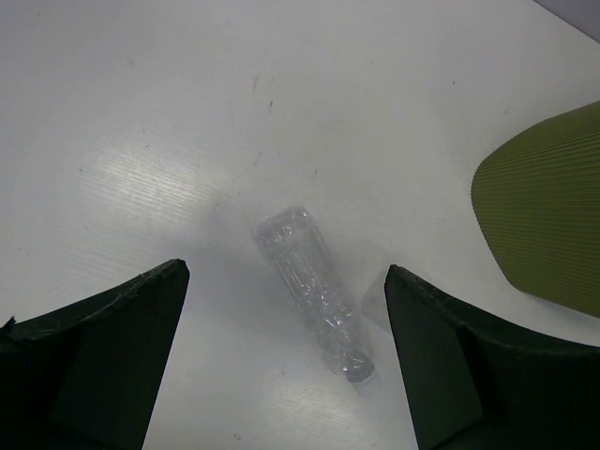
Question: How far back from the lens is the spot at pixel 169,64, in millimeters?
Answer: It's 363 millimeters away.

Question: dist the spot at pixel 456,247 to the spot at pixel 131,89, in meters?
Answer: 0.40 meters

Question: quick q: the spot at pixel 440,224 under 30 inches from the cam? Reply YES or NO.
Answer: YES

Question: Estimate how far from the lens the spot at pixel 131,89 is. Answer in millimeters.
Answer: Depth: 356 millimeters.

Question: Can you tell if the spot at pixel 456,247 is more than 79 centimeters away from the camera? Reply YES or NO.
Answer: NO

